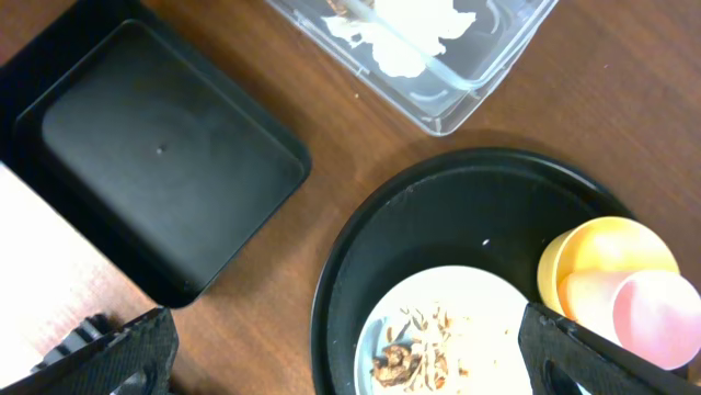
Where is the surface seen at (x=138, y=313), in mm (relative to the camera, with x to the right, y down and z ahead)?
(-200, 108, 331)

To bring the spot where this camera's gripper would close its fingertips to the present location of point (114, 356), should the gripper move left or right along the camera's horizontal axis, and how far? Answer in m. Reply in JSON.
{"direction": "left", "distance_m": 0.047}

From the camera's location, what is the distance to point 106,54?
35.9 centimetres

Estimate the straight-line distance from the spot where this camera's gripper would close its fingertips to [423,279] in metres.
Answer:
0.257

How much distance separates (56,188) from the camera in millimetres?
336

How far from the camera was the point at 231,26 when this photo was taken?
376 millimetres

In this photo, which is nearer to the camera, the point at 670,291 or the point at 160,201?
the point at 670,291

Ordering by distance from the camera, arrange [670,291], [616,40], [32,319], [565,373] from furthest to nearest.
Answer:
[616,40] → [32,319] → [670,291] → [565,373]

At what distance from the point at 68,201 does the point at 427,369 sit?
0.373 m

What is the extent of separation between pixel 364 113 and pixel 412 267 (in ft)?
0.541

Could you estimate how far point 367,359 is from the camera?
32.8cm

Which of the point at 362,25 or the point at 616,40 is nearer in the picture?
the point at 362,25

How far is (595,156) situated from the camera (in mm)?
387

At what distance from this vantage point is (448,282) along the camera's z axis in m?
0.343

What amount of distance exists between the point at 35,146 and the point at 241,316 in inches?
10.26

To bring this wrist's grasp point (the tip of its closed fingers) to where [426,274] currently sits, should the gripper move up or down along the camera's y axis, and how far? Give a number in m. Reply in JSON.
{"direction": "down", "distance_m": 0.039}

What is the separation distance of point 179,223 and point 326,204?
0.144m

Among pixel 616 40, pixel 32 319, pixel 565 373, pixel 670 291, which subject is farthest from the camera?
pixel 616 40

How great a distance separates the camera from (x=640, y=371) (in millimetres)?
60

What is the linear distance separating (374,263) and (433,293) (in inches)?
2.49

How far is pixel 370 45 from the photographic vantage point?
1.210ft

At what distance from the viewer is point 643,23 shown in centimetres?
41.4

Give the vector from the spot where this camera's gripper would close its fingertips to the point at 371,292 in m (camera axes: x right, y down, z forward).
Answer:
(0.021, 0.058, 0.252)

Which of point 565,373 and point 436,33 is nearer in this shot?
point 565,373

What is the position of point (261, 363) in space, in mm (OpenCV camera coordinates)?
(-85, 155, 333)

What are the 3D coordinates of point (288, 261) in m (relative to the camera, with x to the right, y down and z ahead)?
(-0.061, 0.062, 0.348)

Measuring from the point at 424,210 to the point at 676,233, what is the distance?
28.1 cm
